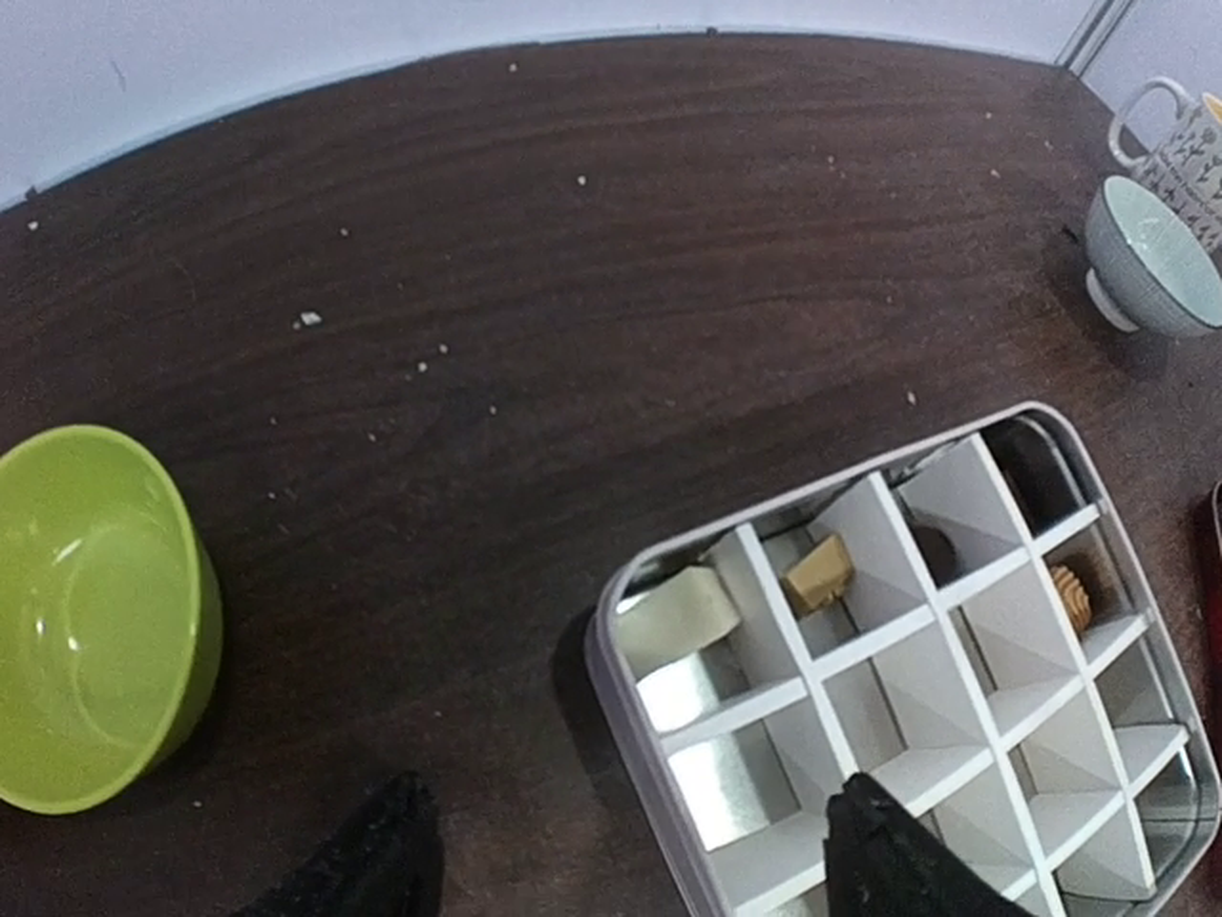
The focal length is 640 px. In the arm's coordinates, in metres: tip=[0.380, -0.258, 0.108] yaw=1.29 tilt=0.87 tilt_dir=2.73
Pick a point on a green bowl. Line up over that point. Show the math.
Green bowl: at (107, 581)
Spot straight below the gripper: (583, 785)
Offset right in the image ≈ -0.168 m
Offset up in the image ≈ 0.046 m
Image right, in the arm's axes = (cos(yaw), sin(yaw)) = (cos(1.29), sin(1.29)) = (0.277, 0.961)
Image up, in the arm's axes = (-sin(yaw), cos(yaw)) = (-0.961, 0.277)
Move = offset right × image right + offset up × image up = -0.168 × (0.277, 0.961) + 0.046 × (-0.961, 0.277) = (-0.091, -0.149) m
Goal = tip + move = (0.380, -0.258) + (-0.091, -0.149) = (0.289, -0.407) m
Length of the move = √((-0.091)² + (-0.149)²) = 0.175 m
Lined up before moving (within 0.02 m)? 0.175 ≥ 0.02, so no
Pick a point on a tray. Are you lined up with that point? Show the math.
Tray: at (1045, 749)
Spot straight below the gripper: (583, 785)
Offset right in the image ≈ 0.162 m
Offset up in the image ≈ -0.001 m
Image right, in the arm's axes = (cos(yaw), sin(yaw)) = (cos(1.29), sin(1.29)) = (0.277, 0.961)
Image up, in the arm's axes = (-sin(yaw), cos(yaw)) = (-0.961, 0.277)
Move = offset right × image right + offset up × image up = 0.162 × (0.277, 0.961) + (-0.001) × (-0.961, 0.277) = (0.046, 0.155) m
Goal = tip + move = (0.380, -0.258) + (0.046, 0.155) = (0.426, -0.103) m
Length of the move = √(0.046² + 0.155²) = 0.162 m
Lined up (within 0.02 m)? 0.162 ≥ 0.02, so no
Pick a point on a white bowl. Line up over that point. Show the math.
White bowl: at (1152, 277)
Spot straight below the gripper: (583, 785)
Offset right in the image ≈ 0.279 m
Offset up in the image ≈ 0.209 m
Image right, in the arm's axes = (cos(yaw), sin(yaw)) = (cos(1.29), sin(1.29)) = (0.277, 0.961)
Image up, in the arm's axes = (-sin(yaw), cos(yaw)) = (-0.961, 0.277)
Move = offset right × image right + offset up × image up = 0.279 × (0.277, 0.961) + 0.209 × (-0.961, 0.277) = (-0.124, 0.326) m
Goal = tip + move = (0.380, -0.258) + (-0.124, 0.326) = (0.256, 0.068) m
Length of the move = √((-0.124)² + 0.326²) = 0.349 m
Lined up before moving (within 0.02 m)? 0.349 ≥ 0.02, so no
